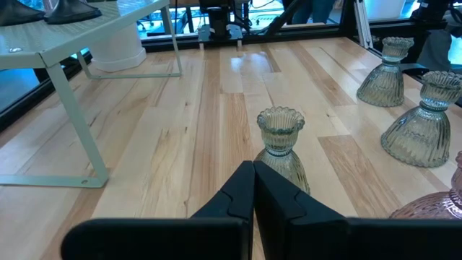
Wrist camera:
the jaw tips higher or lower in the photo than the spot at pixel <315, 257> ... higher
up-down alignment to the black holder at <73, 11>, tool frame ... up 10.2 cm
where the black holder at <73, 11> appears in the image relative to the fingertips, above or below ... above
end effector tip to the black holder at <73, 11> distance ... 34.4 cm
